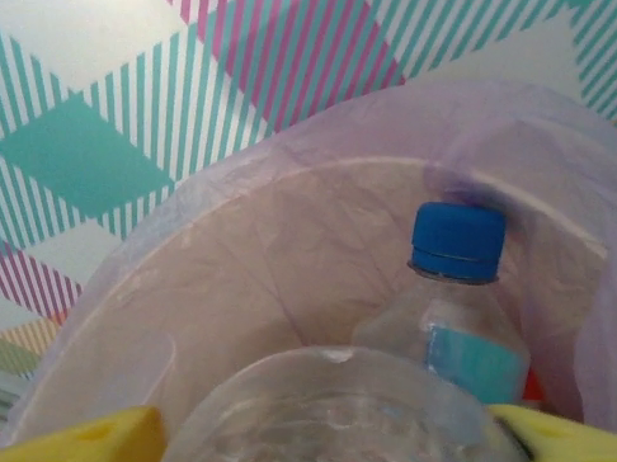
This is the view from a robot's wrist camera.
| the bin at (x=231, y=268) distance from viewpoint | 25.4 centimetres |
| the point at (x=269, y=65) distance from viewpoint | 28.2 centimetres |
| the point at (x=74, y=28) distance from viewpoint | 26.6 centimetres |
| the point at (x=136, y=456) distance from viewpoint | 8.3 centimetres |
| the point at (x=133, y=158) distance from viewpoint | 33.9 centimetres |
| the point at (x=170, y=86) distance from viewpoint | 29.4 centimetres |
